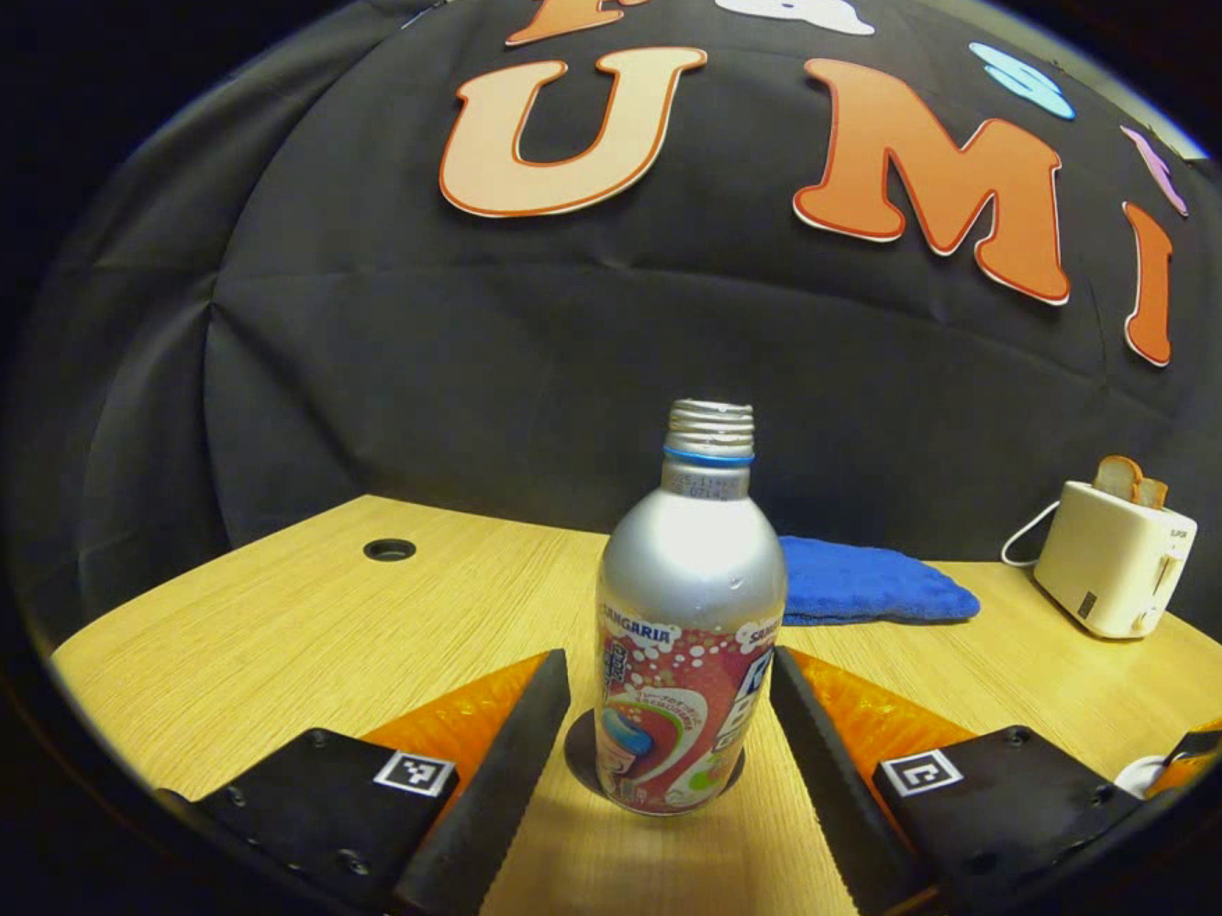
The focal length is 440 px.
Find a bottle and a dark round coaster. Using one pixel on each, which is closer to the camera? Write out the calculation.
Bottle: pixel (689, 614), depth ≈ 10.8 cm
Dark round coaster: pixel (578, 744), depth ≈ 17.7 cm
Comparison: 10.8 < 17.7
Closer to the camera: bottle
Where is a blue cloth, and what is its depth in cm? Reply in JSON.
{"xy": [849, 583], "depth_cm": 34.6}
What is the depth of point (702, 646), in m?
0.110
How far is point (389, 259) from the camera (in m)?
0.357
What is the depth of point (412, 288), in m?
0.369
